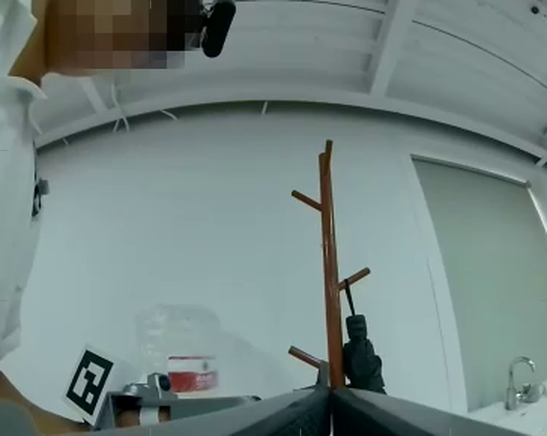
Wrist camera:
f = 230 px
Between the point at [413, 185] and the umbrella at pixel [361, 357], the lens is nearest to the umbrella at pixel [361, 357].
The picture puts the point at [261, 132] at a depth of 5.0 ft.
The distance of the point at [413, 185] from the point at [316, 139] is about 2.2 ft.
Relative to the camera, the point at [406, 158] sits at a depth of 4.5 ft.
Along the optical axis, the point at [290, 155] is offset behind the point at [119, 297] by 1.4 ft.
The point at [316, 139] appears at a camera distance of 4.8 ft.
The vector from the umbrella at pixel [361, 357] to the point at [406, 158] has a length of 4.7 ft.
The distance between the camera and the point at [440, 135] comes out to 5.0 ft.
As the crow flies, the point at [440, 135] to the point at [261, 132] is 4.5 ft.
